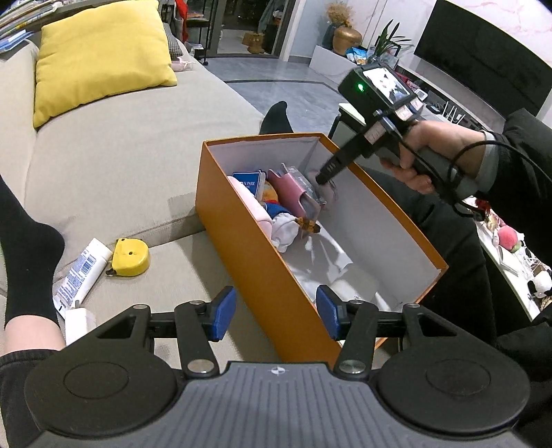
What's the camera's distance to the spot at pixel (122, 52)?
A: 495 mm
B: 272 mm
A
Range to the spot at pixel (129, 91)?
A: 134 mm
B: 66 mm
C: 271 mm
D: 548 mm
D
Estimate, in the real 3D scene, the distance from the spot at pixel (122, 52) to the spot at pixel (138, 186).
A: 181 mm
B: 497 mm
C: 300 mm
B
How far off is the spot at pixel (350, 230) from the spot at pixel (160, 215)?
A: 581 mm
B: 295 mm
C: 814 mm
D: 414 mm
B
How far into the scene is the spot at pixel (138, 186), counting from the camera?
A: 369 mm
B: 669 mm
A
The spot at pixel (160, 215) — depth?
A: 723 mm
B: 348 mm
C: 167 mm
B
